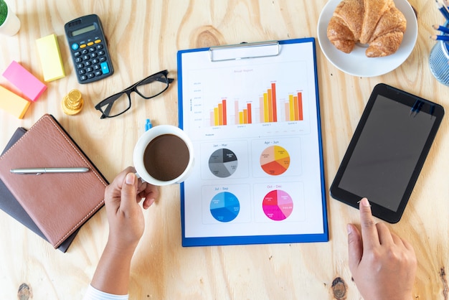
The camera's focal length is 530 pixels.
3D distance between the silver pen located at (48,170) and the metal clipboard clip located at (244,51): 35.9 cm
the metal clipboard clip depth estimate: 84.8 cm
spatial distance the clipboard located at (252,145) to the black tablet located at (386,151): 20.2 cm
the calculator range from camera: 87.0 cm
